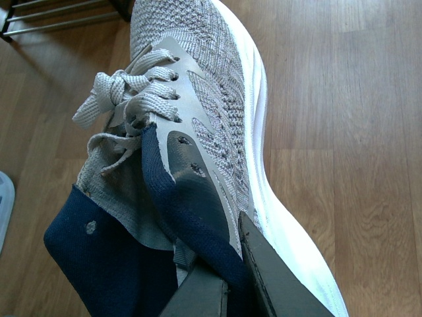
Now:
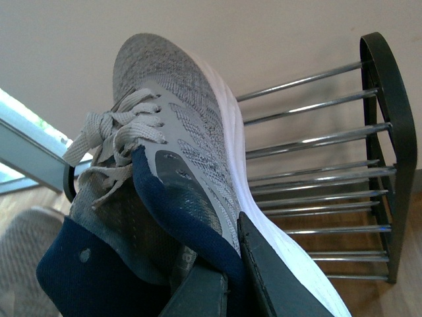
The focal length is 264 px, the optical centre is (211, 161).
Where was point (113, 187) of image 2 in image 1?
moved
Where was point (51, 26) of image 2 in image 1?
out of view
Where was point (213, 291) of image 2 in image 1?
on the gripper
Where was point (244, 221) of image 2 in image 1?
on the gripper
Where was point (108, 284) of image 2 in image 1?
on the gripper
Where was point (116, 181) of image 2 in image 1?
moved
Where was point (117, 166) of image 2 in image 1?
moved
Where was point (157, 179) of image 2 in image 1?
on the gripper
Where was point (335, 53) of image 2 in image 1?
out of view
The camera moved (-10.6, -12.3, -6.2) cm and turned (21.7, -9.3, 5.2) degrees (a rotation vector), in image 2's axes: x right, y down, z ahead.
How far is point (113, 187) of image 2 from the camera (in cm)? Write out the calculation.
In image 1: it moved, so can't triangulate
Depth ~ 10.8 cm
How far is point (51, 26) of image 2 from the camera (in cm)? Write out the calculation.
In image 1: out of view, so can't triangulate
Depth ~ 40.7 cm
